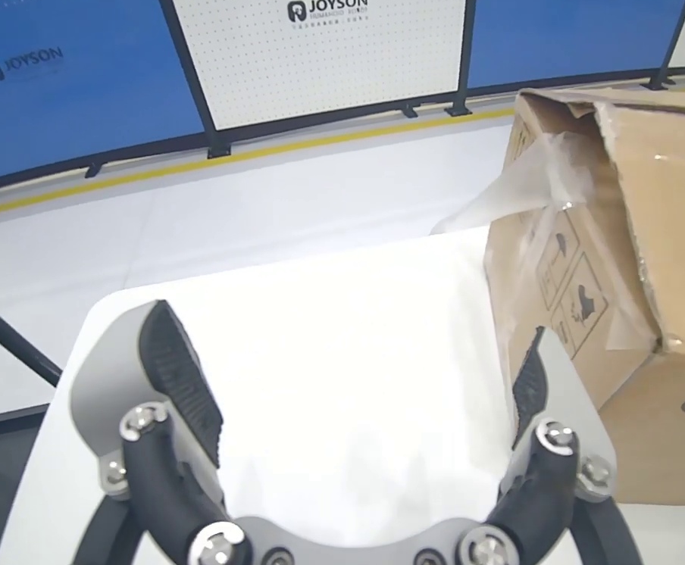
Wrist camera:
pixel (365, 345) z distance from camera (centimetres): 32
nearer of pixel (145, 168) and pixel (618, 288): pixel (618, 288)
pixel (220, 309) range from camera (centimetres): 37
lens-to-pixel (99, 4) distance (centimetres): 163
